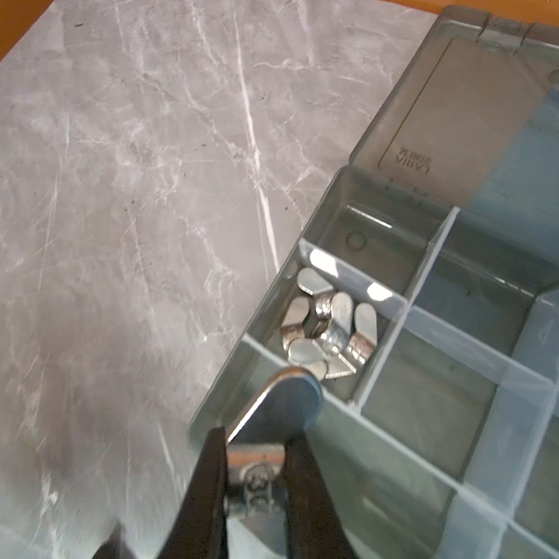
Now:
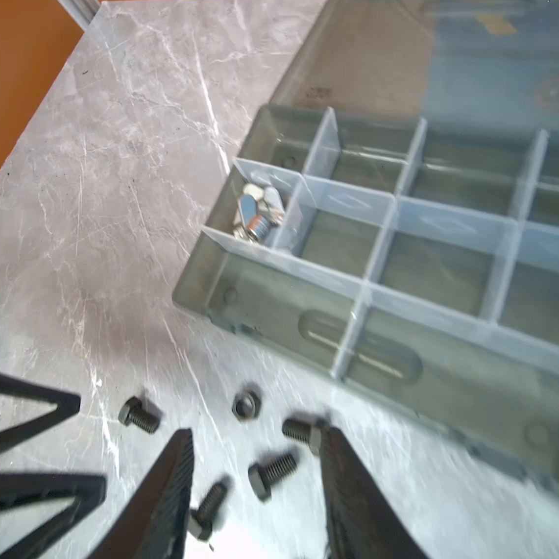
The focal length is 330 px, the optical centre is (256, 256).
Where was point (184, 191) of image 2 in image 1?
[205, 239]
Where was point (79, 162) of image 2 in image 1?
[57, 152]
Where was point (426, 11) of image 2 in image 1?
[556, 81]
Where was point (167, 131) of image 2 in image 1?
[188, 143]
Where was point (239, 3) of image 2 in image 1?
out of view
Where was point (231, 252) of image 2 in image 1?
hidden
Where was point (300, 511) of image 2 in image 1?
out of view
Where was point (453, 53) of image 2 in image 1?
out of view
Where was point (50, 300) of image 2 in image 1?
out of view
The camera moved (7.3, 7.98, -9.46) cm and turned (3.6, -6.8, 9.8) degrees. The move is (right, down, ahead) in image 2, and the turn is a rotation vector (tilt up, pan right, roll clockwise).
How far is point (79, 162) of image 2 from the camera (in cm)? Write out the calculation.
Match in image 1: (57, 152)
Lens distortion: small, but non-square pixels can throw off triangulation
Depth by eye ≈ 47.7 cm
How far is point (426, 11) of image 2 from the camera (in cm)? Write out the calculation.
Match in image 1: (556, 81)
Lens distortion: small, but non-square pixels can throw off triangulation
Depth by eye ≈ 34.3 cm
